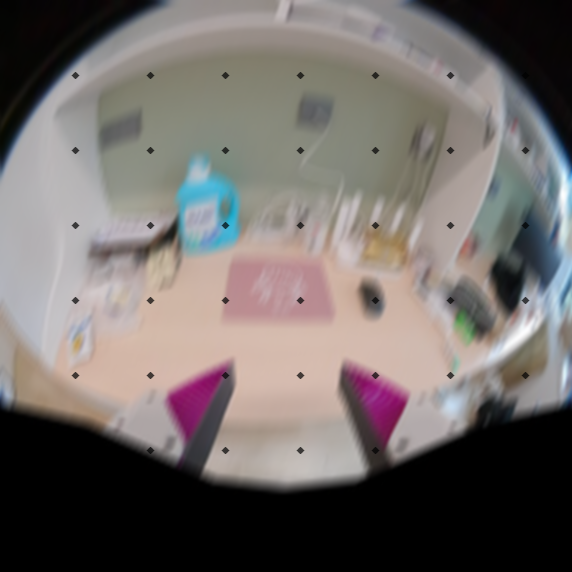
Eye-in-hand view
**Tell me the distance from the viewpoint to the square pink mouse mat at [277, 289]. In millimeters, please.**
approx. 561mm

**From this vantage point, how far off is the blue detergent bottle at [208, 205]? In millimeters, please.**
approx. 539mm

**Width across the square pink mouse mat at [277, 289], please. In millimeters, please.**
approx. 262mm

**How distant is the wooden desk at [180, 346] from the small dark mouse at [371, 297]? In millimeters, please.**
approx. 464mm

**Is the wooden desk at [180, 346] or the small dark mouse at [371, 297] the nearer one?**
the wooden desk

